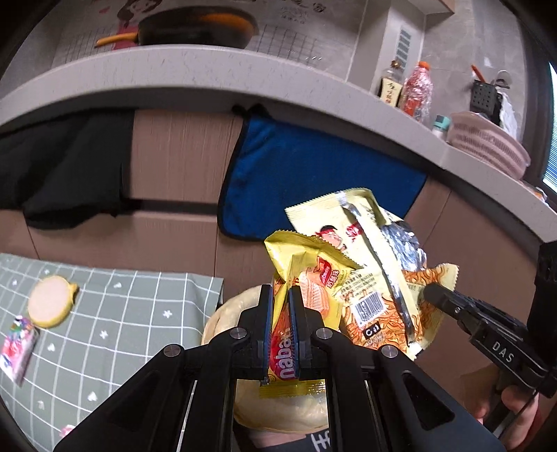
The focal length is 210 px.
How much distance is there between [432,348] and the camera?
317 millimetres

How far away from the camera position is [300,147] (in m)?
0.28

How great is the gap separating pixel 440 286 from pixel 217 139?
0.29 metres

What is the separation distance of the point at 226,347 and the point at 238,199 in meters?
0.24

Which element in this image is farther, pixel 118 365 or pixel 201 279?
pixel 201 279

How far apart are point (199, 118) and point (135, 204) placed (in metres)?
0.16

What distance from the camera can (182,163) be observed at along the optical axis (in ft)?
0.83

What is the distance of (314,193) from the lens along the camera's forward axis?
12.62 inches

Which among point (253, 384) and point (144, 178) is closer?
point (253, 384)

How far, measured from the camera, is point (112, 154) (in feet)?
0.65

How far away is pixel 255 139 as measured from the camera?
25.3 centimetres

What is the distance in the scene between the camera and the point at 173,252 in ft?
1.06

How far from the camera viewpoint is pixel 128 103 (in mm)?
178

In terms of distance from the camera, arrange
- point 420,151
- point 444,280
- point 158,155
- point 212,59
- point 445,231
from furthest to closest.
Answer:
1. point 445,231
2. point 420,151
3. point 158,155
4. point 212,59
5. point 444,280

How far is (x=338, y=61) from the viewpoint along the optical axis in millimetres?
643

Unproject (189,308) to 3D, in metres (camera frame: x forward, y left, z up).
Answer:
(0.293, 0.138, -0.111)

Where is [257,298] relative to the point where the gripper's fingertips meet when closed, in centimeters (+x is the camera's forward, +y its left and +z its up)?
(18.7, 3.3, -6.3)

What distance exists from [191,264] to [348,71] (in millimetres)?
927

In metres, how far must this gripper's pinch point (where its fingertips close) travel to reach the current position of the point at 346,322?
0.06

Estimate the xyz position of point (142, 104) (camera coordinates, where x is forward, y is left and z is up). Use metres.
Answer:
(0.191, 0.173, 0.166)

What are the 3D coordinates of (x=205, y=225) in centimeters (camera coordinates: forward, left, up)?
(31.5, 11.3, 1.5)

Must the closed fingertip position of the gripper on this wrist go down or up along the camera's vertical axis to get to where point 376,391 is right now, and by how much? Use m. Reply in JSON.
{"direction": "down", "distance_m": 0.021}

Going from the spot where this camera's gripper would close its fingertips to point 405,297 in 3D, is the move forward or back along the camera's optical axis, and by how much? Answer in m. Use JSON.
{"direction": "forward", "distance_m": 0.025}

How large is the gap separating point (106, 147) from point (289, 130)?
9.74 inches

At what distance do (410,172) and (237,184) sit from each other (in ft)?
1.06

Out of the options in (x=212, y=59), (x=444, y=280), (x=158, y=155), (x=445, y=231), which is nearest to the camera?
(x=444, y=280)

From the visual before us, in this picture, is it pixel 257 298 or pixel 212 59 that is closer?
pixel 212 59
